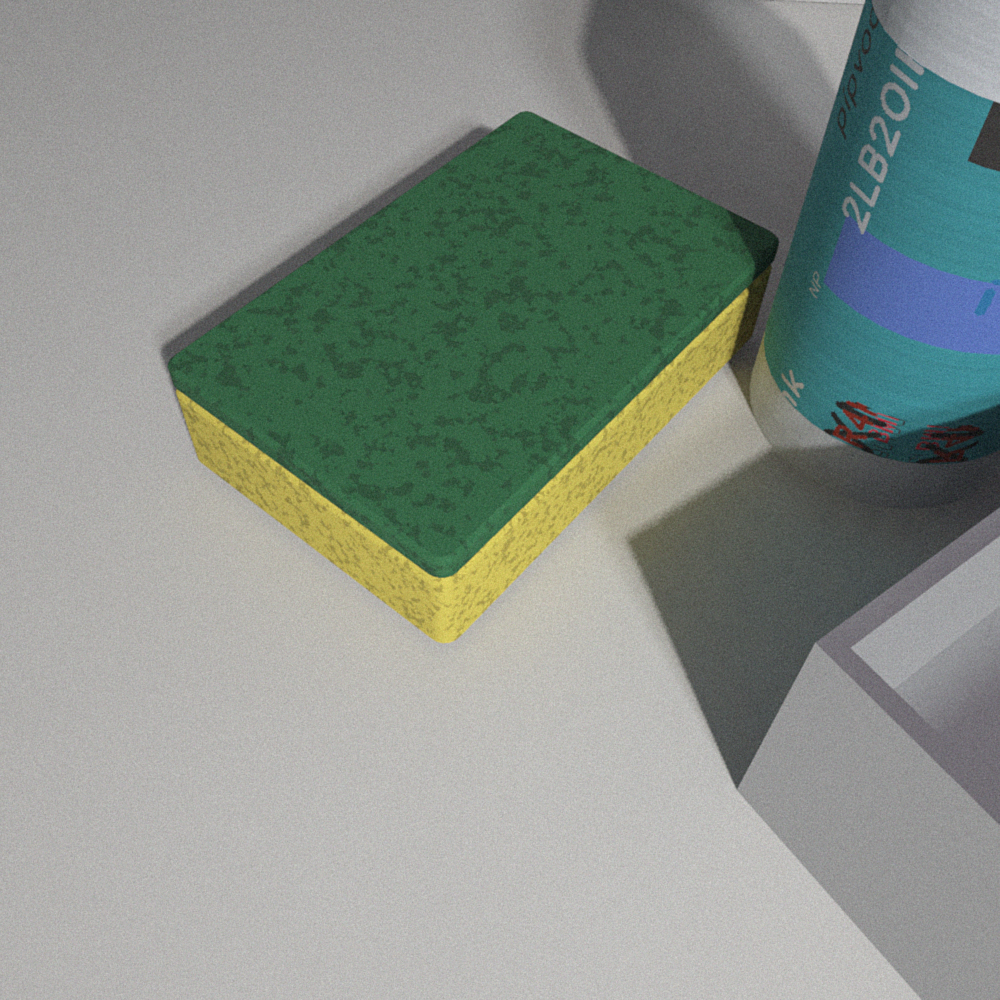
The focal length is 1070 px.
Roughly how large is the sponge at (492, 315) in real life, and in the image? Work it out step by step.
True span ≈ 11.2 cm
Opposite edges: (286, 527), (638, 165)
Span in pixels = √((638 - 286)² + (527 - 165)²) = 505 px
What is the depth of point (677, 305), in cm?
21.2
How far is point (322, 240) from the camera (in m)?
0.266
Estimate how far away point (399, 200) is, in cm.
23.0
